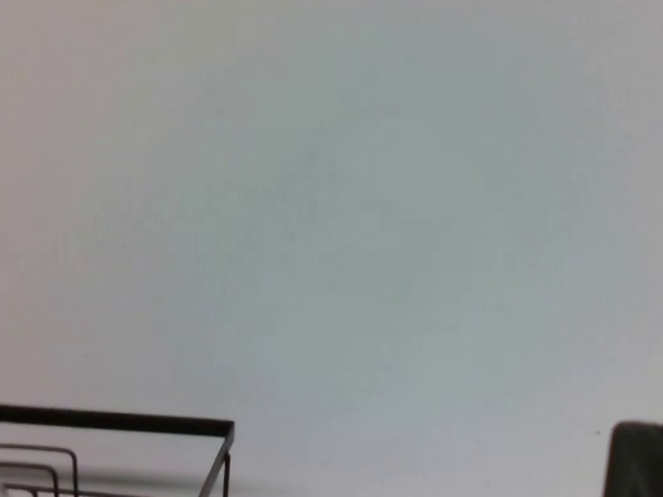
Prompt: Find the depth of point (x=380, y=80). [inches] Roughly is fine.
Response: About 18 in from the camera.

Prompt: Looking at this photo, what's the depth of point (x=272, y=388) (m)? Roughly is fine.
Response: About 0.54 m.

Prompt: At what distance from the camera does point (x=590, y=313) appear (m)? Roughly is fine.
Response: Point (x=590, y=313) sits about 0.51 m away.

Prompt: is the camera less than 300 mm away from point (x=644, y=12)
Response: no

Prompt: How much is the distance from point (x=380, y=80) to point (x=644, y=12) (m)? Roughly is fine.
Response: Best guess: 0.15 m.

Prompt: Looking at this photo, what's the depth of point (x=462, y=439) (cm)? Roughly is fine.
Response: I'd estimate 54 cm.

